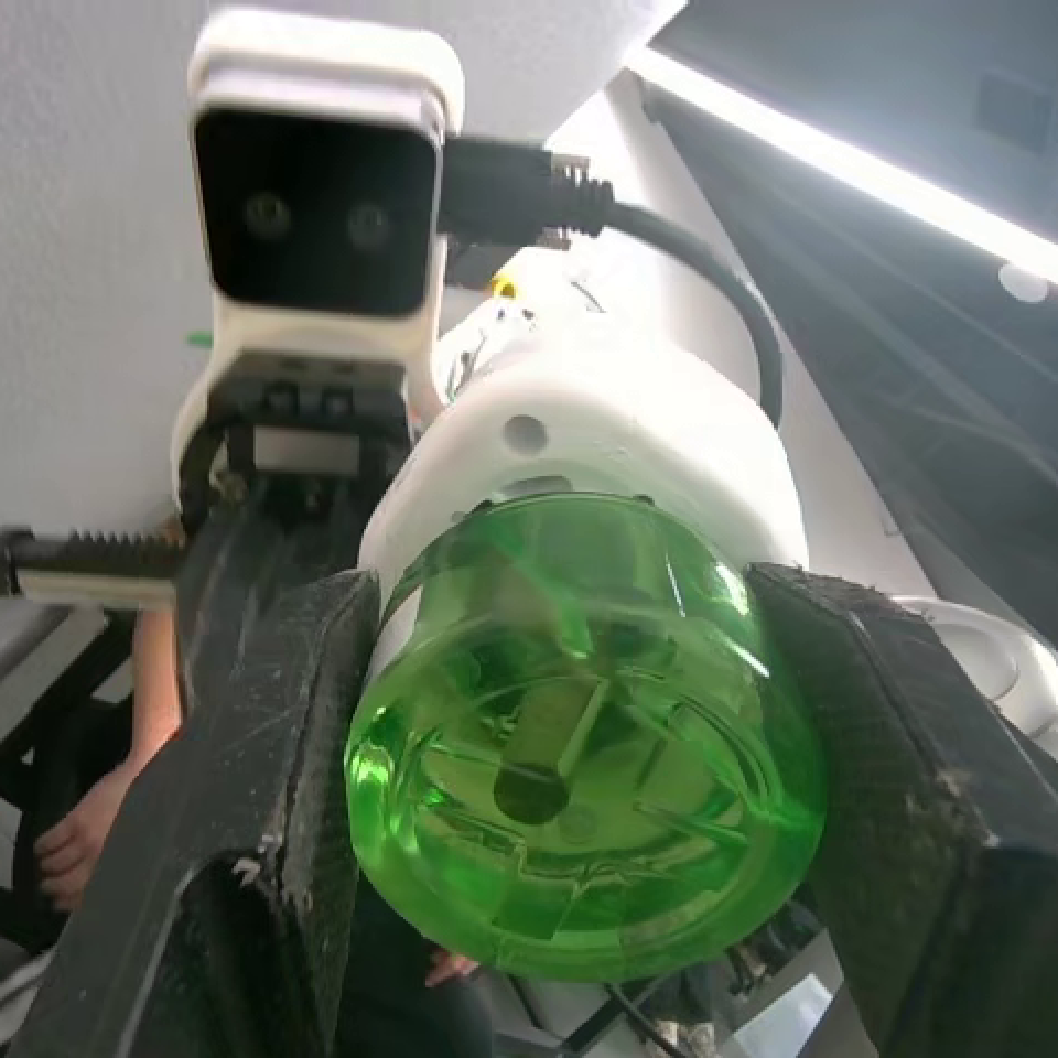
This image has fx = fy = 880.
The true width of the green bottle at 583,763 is 4.1 centimetres.
